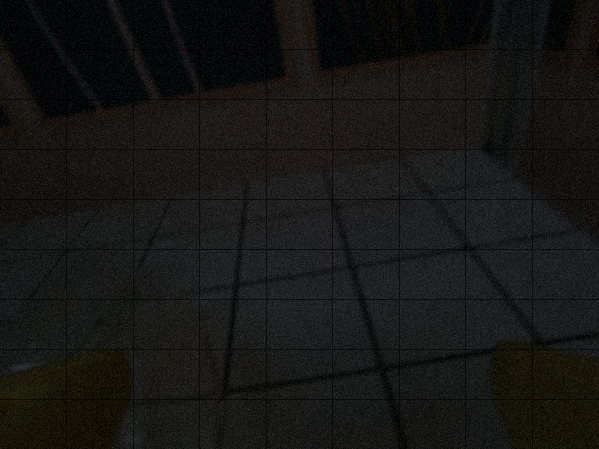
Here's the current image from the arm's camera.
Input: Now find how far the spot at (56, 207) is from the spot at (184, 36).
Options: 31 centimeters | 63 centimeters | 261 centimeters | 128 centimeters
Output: 31 centimeters
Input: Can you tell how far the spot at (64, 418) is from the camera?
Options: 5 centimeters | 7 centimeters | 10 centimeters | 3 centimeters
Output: 7 centimeters
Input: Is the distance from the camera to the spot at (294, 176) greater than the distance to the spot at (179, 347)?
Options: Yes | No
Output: Yes
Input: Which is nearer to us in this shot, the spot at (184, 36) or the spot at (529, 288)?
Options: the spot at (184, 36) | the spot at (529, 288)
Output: the spot at (529, 288)
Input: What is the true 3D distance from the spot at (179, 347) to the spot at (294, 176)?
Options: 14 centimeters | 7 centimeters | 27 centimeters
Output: 27 centimeters
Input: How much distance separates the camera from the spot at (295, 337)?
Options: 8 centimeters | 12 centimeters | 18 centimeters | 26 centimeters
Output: 26 centimeters
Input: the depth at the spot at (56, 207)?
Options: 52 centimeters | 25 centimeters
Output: 52 centimeters
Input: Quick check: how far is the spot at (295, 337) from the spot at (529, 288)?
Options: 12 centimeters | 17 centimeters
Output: 17 centimeters
